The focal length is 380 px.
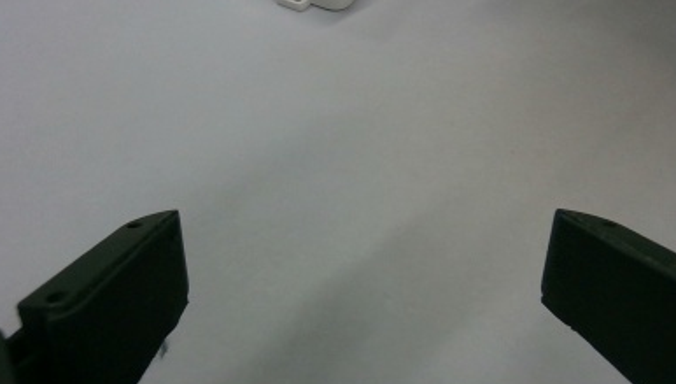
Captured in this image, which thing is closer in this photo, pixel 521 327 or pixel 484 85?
pixel 521 327

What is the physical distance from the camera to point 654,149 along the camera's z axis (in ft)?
0.648

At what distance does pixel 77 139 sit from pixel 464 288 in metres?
0.199

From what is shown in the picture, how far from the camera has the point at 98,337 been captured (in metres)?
0.061

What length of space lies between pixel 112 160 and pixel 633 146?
0.869 ft

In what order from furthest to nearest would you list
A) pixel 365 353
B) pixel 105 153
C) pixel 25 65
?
1. pixel 25 65
2. pixel 105 153
3. pixel 365 353

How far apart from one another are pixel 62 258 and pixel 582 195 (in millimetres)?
236

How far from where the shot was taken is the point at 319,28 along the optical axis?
0.239 metres

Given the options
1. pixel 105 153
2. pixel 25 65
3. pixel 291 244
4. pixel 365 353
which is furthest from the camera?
pixel 25 65

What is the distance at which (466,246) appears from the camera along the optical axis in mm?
167

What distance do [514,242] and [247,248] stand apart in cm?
11.7

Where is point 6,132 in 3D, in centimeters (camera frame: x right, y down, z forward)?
(-16.9, -3.0, 19.1)

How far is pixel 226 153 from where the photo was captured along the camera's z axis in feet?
0.618

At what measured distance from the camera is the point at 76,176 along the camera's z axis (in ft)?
0.588

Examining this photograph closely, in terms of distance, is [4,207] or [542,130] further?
[542,130]

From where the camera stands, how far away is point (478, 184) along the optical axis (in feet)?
0.601

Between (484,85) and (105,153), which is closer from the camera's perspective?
(105,153)

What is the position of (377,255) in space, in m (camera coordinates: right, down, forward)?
(0.017, 0.027, 0.163)

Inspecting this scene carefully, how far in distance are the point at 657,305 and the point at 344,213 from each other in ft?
0.395

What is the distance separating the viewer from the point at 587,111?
0.210 metres

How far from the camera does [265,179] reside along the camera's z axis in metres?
0.181

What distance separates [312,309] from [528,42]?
8.25 inches

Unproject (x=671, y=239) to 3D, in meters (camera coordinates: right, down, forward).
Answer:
(0.151, 0.021, 0.171)
